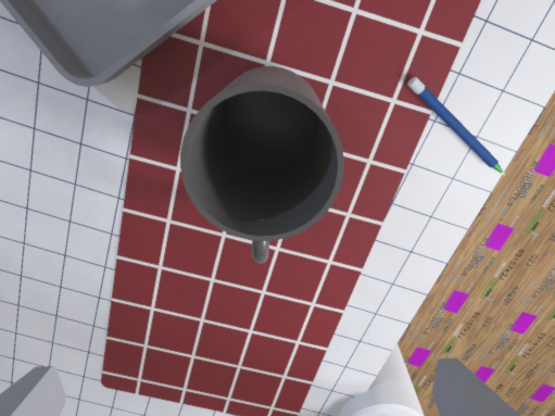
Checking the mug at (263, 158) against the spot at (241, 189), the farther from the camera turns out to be the mug at (263, 158).
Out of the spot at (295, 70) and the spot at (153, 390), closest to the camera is the spot at (295, 70).
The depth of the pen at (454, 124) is 27.9 cm.
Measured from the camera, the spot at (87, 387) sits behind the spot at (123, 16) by 14.7 cm.
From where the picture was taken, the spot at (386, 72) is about 27.2 cm away.
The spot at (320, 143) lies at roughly 25.8 cm from the camera.
